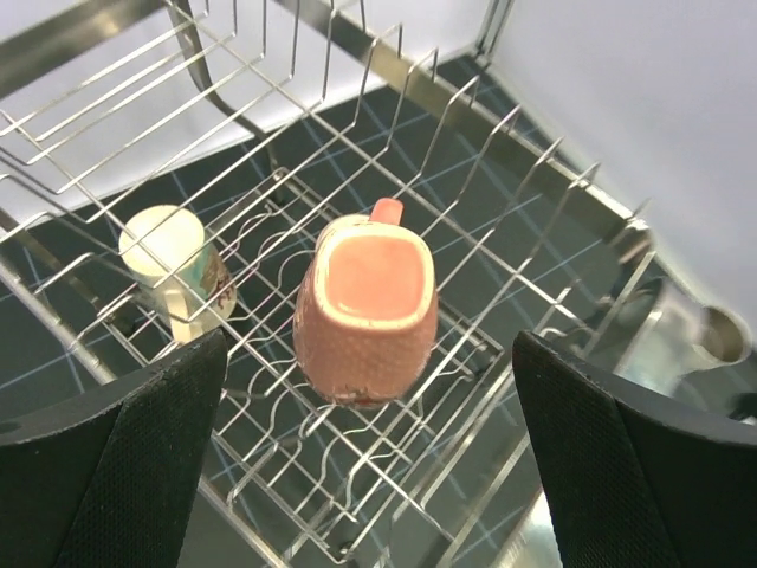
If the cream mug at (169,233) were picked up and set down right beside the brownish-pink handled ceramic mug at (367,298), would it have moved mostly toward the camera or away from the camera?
toward the camera
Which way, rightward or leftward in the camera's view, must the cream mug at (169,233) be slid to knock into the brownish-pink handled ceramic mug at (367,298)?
rightward
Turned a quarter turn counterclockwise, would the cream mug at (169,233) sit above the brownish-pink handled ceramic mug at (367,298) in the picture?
no
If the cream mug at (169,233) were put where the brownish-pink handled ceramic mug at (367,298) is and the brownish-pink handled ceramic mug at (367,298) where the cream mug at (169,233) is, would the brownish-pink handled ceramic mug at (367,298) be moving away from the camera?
yes
